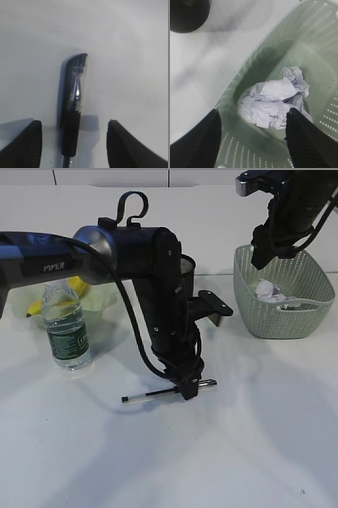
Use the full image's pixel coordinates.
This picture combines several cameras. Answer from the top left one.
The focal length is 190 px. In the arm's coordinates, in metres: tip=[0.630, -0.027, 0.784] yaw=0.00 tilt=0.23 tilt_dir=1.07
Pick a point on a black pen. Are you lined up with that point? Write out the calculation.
Black pen: pixel (73, 110)
Where the gripper would land: (75, 133)
Error right in the picture ≈ -0.001 m
Error up in the picture ≈ 0.015 m
Picture right, in the arm's axes = (cos(yaw), sin(yaw)) = (cos(0.00), sin(0.00)) = (1.000, 0.000)
Picture up, in the arm's axes = (-sin(yaw), cos(yaw)) = (0.000, 1.000)
Move = error right × picture right + error up × picture up = -0.001 × (1.000, 0.000) + 0.015 × (0.000, 1.000) = (-0.001, 0.015) m
Goal = tip + move = (0.630, -0.027) + (-0.001, 0.015) = (0.629, -0.012) m
Distance to move = √((-0.001)² + 0.015²) = 0.015 m
Lined up (within 0.02 m)? 0.015 < 0.02, so yes
